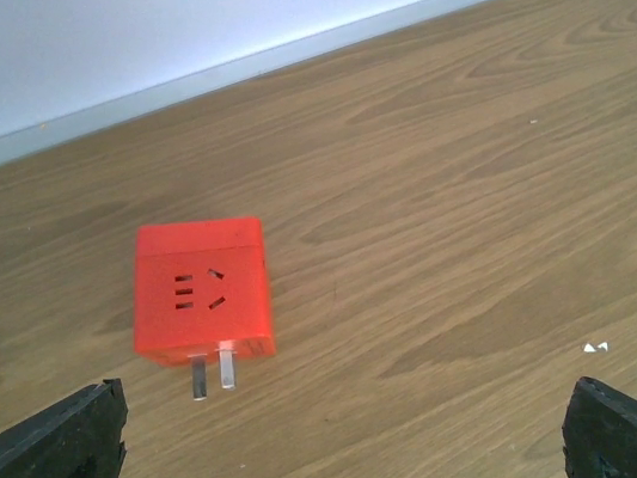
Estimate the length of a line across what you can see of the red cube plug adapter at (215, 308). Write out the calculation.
Real span ≈ 5.9 cm
Edges: (134, 316), (269, 304)
Span in pixels = √((269 - 134)² + (316 - 304)²) = 136 px
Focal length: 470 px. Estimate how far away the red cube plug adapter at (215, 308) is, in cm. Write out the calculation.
Depth = focal length × real span / span in pixels = 470 × 5.9 / 136 = 20.4 cm
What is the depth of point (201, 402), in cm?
24.8
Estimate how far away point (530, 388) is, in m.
0.265
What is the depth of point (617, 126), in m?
0.339
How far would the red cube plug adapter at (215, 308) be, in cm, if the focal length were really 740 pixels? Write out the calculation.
Depth = focal length × real span / span in pixels = 740 × 5.9 / 136 = 32.1 cm
